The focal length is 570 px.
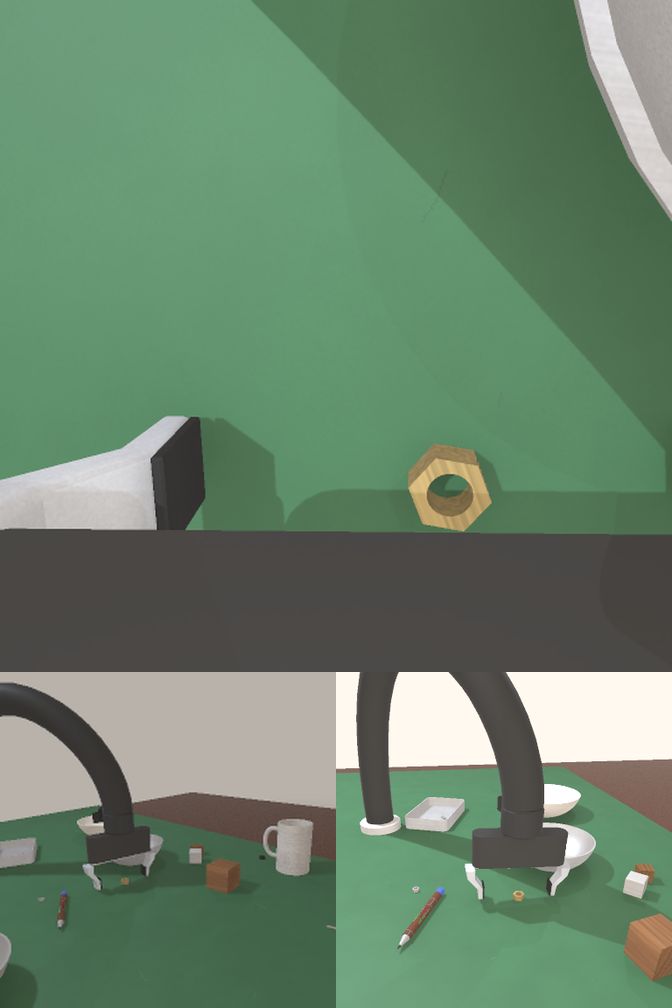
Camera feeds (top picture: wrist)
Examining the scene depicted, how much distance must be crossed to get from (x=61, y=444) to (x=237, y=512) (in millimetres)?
46

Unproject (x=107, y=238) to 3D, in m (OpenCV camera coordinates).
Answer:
(-0.051, -0.022, 0.129)

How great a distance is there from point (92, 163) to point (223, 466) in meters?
0.074

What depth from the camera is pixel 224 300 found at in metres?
0.129

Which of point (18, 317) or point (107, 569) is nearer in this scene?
point (107, 569)

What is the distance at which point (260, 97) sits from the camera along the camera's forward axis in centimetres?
11.9

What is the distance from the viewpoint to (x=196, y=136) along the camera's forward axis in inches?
4.80

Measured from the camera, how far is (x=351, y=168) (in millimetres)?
119

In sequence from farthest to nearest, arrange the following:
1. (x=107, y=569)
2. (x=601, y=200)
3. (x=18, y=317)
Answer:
1. (x=18, y=317)
2. (x=601, y=200)
3. (x=107, y=569)

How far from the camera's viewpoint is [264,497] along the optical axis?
139 millimetres

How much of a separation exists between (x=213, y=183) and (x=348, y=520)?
0.084 meters

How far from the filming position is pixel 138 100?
0.400ft

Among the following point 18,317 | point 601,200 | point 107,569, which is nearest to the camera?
point 107,569

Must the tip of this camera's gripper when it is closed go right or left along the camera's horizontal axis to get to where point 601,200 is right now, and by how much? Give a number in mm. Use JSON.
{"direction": "right", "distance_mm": 32}

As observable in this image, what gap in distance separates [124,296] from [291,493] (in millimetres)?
60

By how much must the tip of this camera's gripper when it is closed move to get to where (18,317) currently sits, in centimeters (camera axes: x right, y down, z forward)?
(-9.6, -3.2, 0.9)

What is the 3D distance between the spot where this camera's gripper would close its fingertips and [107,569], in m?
0.080

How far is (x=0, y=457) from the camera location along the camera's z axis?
145 millimetres

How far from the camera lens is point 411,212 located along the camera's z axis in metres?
0.120

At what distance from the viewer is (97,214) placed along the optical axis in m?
0.128

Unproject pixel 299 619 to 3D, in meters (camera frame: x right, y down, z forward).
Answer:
(-0.003, 0.027, 0.053)

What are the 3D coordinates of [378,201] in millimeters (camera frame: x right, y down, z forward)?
(9, -28, 120)

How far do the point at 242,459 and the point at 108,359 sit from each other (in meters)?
0.039

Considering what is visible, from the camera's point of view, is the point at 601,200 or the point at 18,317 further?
the point at 18,317

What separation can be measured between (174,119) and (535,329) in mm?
89
